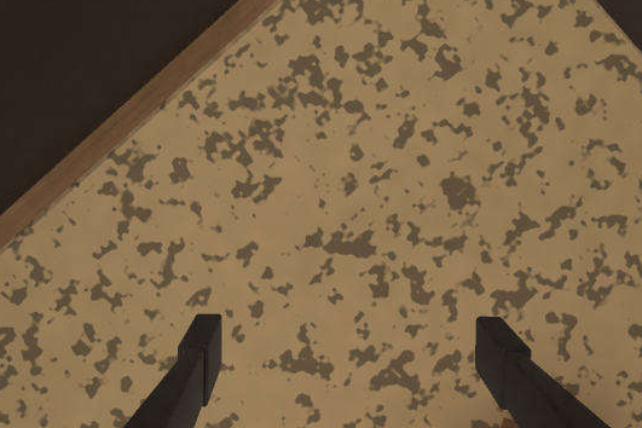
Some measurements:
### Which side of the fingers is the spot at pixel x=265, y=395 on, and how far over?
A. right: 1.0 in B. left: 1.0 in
B

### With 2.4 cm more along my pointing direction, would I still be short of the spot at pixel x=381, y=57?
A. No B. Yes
B

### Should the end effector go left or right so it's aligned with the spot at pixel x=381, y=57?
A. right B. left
A

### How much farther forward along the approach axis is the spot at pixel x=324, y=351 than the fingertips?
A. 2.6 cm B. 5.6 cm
B

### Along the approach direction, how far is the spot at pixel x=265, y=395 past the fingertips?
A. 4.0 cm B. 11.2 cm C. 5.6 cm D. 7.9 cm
C

